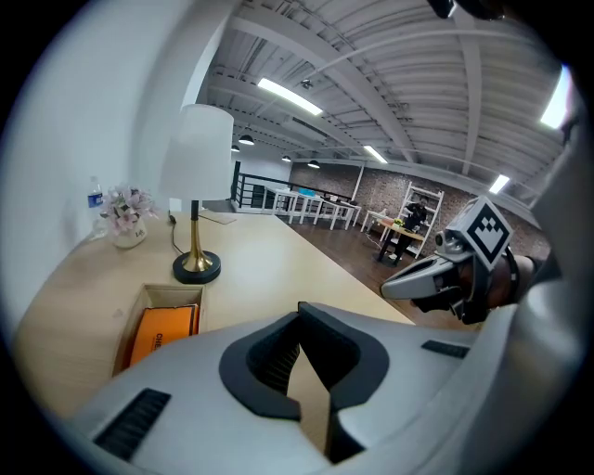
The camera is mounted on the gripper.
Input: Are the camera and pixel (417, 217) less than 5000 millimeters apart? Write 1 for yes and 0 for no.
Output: 1
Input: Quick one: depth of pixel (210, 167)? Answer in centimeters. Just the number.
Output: 20.8
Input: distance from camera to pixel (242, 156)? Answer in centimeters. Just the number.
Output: 493.5
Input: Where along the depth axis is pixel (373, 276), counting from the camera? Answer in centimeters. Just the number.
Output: 204.4
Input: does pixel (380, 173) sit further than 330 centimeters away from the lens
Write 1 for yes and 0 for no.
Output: 1
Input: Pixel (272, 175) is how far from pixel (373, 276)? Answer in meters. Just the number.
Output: 4.998
